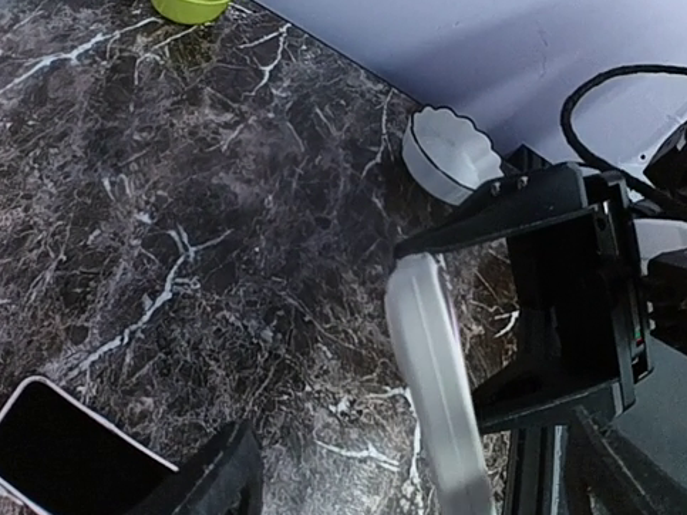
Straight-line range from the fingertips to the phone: 26.0 cm.
